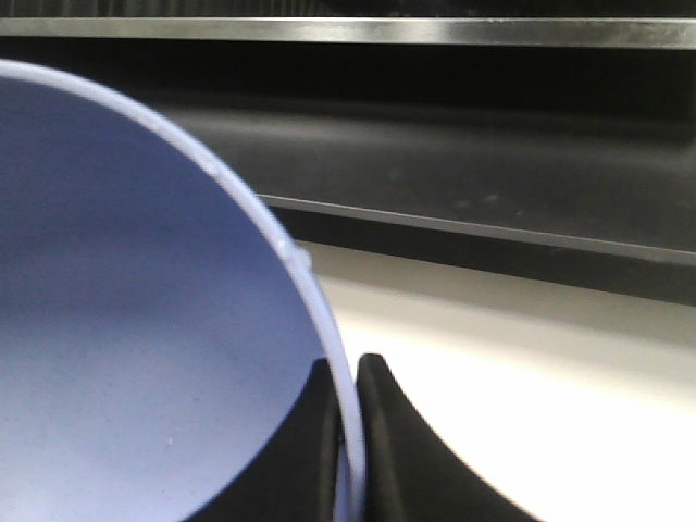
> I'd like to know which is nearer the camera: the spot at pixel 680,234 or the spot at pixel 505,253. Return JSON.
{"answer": "spot at pixel 680,234"}
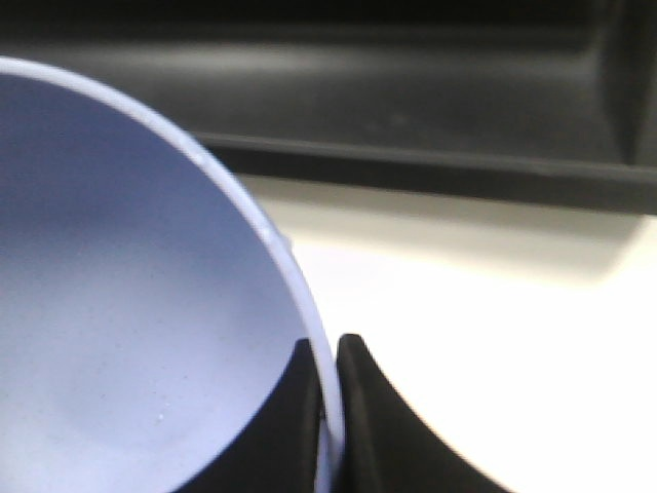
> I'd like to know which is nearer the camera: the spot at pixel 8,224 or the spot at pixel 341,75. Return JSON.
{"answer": "spot at pixel 8,224"}
